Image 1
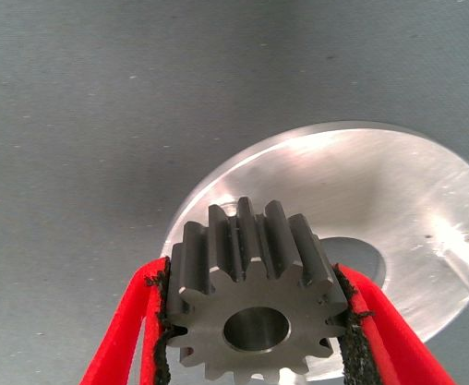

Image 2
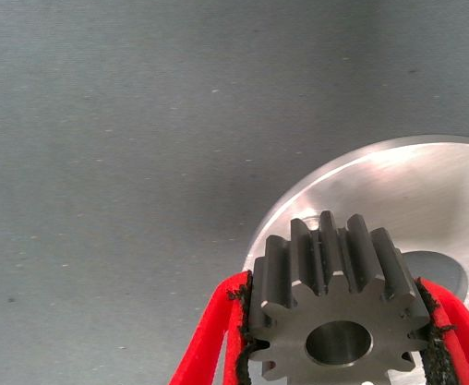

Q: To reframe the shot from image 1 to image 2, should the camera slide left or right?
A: Left.
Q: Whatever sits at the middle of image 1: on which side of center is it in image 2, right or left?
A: Right.
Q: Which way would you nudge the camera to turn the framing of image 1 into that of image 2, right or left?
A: Left.
